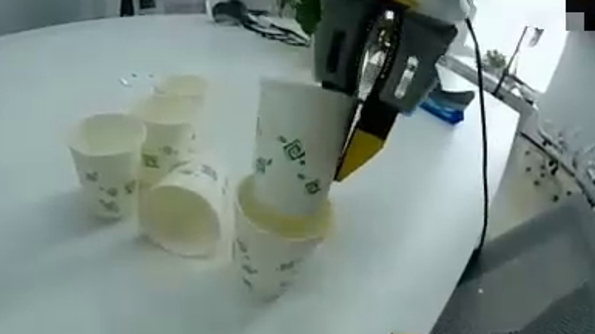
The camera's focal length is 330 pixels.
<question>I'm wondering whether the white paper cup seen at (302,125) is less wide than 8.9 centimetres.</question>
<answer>Yes.</answer>
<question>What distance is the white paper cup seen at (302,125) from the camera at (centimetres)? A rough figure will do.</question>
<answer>19 centimetres.</answer>
